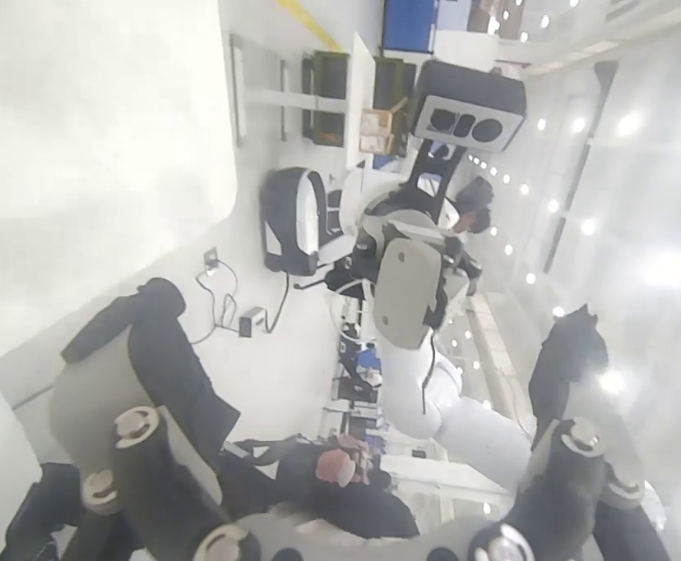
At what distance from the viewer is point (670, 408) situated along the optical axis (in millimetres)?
3786

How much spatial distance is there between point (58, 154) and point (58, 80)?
5.1 cm

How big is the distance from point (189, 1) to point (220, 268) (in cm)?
162.7

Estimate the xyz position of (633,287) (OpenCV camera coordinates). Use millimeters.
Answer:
(3822, 113, 4398)

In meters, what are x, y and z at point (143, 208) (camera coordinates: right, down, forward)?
(-0.194, -0.069, 0.396)

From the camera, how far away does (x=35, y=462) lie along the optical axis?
2.174 feet

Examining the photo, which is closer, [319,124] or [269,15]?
[269,15]

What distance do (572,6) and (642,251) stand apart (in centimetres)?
398.5

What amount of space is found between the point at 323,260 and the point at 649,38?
18.143ft

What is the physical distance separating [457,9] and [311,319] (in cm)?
501.8

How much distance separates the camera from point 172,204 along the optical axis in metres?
0.442

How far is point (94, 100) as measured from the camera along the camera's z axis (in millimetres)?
332

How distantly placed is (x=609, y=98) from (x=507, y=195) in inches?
82.30

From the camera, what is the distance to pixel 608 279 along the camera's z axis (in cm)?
476.2

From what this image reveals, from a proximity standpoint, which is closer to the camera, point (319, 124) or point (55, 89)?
point (55, 89)

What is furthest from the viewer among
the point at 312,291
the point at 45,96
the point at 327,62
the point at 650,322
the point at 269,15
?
the point at 650,322

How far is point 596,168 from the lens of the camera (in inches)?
205.32

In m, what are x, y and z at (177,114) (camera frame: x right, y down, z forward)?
(-0.175, -0.179, 0.439)

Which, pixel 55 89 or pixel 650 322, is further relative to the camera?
pixel 650 322

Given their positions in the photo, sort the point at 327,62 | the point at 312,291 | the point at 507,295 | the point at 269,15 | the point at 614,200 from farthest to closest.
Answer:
the point at 507,295 → the point at 614,200 → the point at 312,291 → the point at 327,62 → the point at 269,15

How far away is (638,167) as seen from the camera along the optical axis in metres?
4.590

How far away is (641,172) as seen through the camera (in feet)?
14.955

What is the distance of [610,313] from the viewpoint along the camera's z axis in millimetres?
4643
